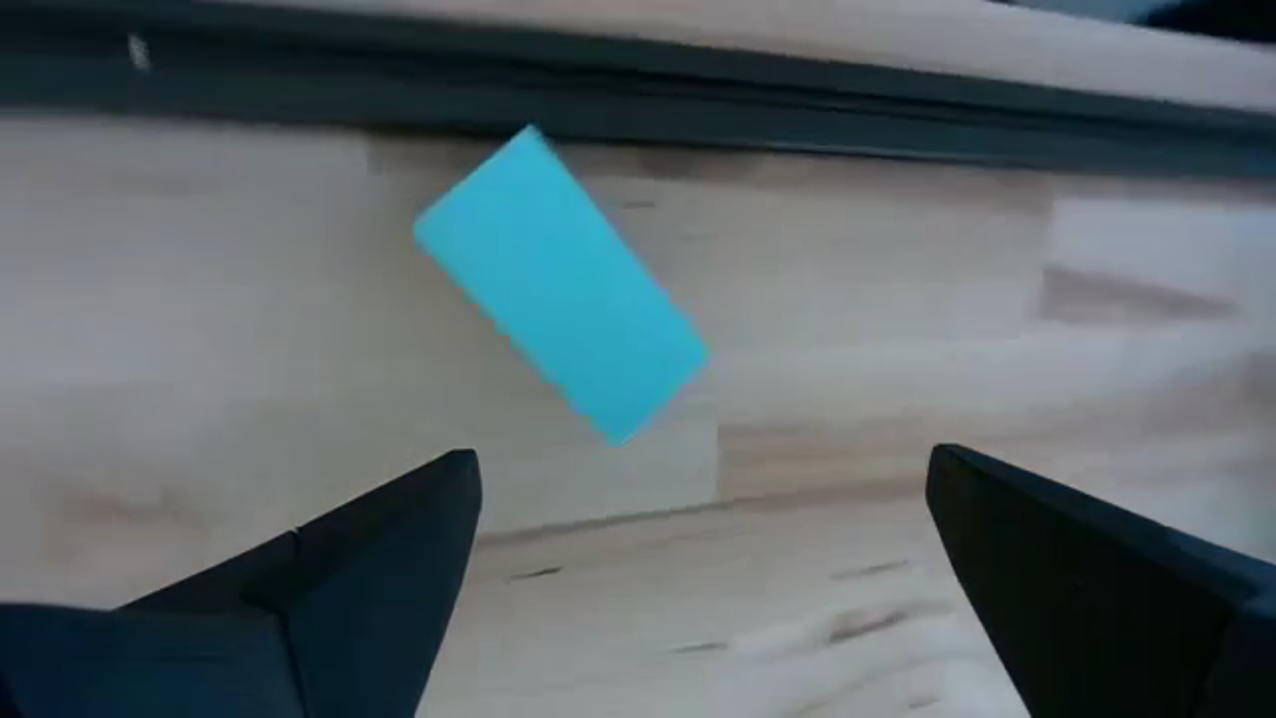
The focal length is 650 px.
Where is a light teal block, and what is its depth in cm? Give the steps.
Position in the image: (563, 284)
Edge pixels: (469, 175), (663, 410)
Size in the image = sqrt((663 - 469)**2 + (410 - 175)**2) = 305 px
Physical size ~ 6.2 cm
Depth = focal length * physical size / size in the image = 650 * 6.2 / 305 = 13.2 cm
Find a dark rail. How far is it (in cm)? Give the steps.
Position in the image: (638, 100)
Edge pixels: (634, 140), (641, 41)
Size in the image = sqrt((641 - 634)**2 + (140 - 41)**2) = 99 px
Physical size ~ 2.1 cm
Depth = focal length * physical size / size in the image = 650 * 2.1 / 99 = 13.8 cm
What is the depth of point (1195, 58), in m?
0.202
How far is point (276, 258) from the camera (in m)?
0.138
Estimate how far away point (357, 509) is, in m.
0.081
